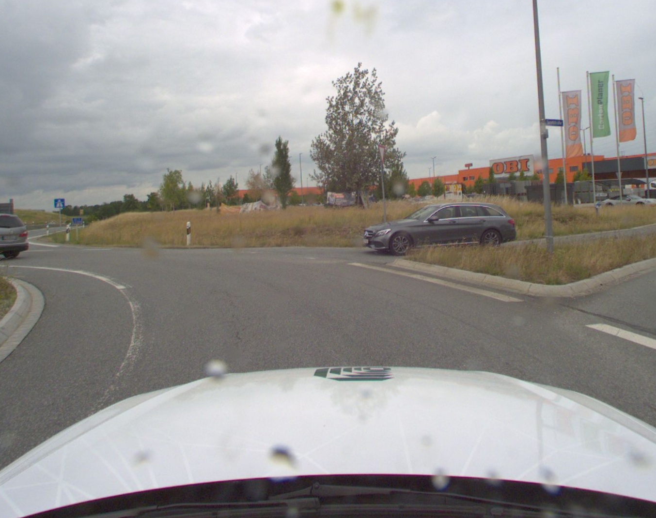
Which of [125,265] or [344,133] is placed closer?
[125,265]

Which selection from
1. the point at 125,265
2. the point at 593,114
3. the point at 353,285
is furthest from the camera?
the point at 593,114

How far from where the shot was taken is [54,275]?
37.4 feet

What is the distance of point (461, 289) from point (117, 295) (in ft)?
19.0

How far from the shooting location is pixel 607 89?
29.6 metres

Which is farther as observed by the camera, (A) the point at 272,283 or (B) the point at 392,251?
(B) the point at 392,251

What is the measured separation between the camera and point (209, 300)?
7.69 m

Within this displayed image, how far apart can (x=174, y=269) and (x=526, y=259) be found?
25.7ft

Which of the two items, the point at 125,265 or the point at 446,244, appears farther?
the point at 125,265

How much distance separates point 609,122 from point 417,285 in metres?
29.3

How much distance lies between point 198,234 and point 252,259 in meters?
10.6

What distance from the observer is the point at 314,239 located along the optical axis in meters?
17.6

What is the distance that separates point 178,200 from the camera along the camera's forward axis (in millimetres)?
54623

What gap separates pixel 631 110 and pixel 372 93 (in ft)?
59.5

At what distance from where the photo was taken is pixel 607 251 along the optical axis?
9.44 meters

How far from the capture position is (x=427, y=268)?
32.7 feet

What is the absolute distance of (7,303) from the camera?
754 cm

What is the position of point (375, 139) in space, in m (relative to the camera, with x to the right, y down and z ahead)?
(3.43, -8.56, 33.22)

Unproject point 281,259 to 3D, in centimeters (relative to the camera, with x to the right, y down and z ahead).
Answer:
(-127, -3, 1295)

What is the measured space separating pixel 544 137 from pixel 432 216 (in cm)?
401

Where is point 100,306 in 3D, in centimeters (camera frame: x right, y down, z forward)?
(-347, 68, 750)

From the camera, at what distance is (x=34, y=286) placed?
9.97m

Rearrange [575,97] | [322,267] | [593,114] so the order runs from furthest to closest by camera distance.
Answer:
[593,114]
[575,97]
[322,267]
